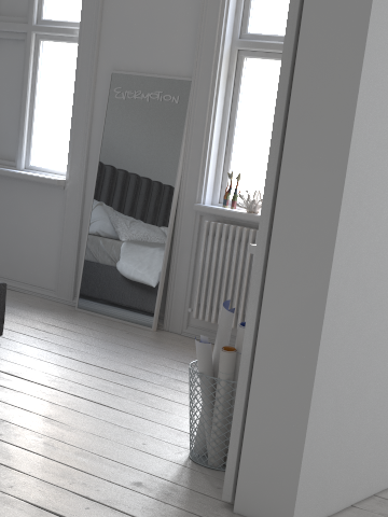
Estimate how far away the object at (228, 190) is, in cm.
574.6
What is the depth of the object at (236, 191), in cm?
569.1
